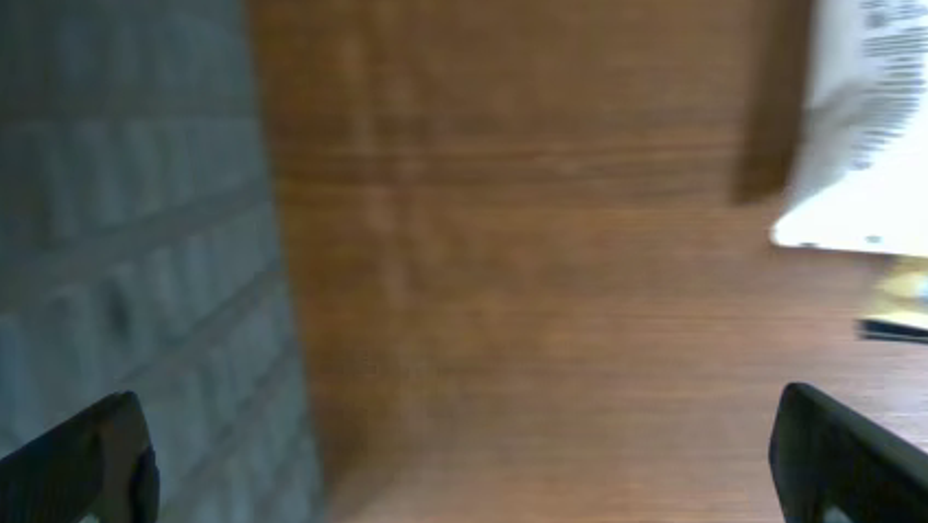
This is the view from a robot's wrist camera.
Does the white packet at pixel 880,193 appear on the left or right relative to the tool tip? Right.
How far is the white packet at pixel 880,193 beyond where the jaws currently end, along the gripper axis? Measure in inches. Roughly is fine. Around 8 in.
